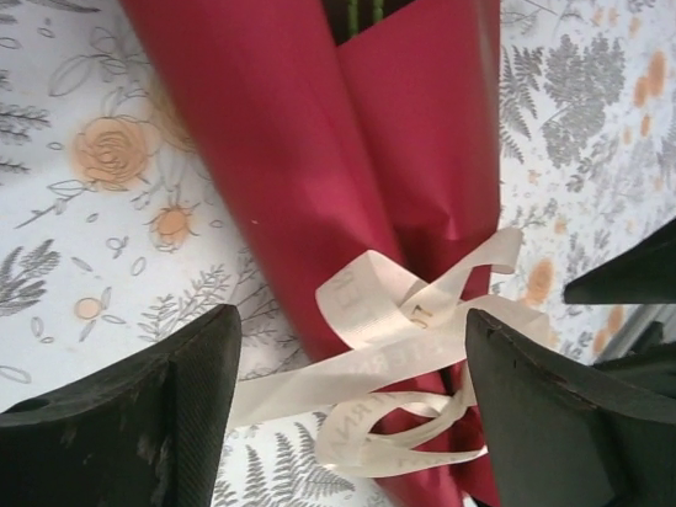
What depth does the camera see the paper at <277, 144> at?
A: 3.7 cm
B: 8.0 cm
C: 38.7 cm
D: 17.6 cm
D

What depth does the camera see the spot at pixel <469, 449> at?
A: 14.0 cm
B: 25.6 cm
B

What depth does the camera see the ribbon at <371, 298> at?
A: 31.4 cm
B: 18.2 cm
B

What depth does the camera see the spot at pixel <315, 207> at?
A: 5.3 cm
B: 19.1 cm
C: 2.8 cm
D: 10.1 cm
B

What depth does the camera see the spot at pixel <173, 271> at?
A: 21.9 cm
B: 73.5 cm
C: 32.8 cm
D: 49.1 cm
A

